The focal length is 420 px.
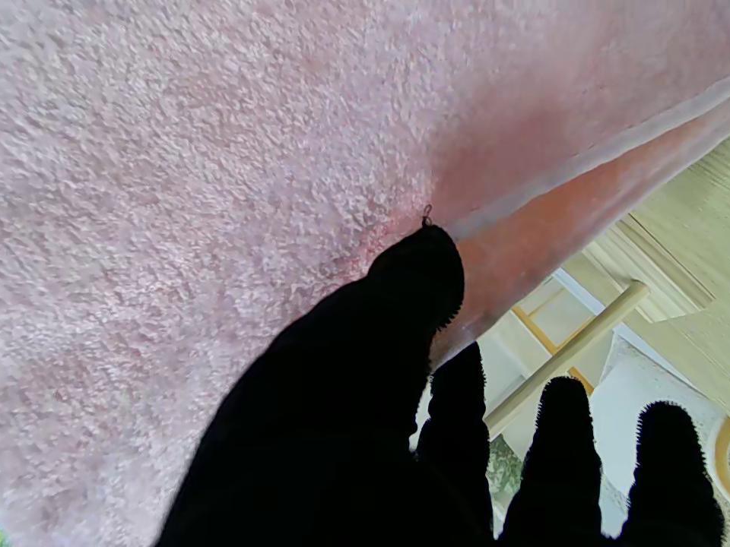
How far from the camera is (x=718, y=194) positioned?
0.200 metres

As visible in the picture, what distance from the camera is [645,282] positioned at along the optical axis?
29.0 centimetres

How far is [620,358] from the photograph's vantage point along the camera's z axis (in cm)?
43.5

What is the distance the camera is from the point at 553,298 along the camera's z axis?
0.462m

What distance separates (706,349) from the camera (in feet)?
0.924

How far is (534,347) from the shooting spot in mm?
493

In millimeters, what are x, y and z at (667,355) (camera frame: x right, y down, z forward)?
(257, 70, 326)

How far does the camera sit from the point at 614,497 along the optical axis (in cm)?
41.7

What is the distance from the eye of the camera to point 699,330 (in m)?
0.276

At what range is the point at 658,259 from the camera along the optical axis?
0.873 ft
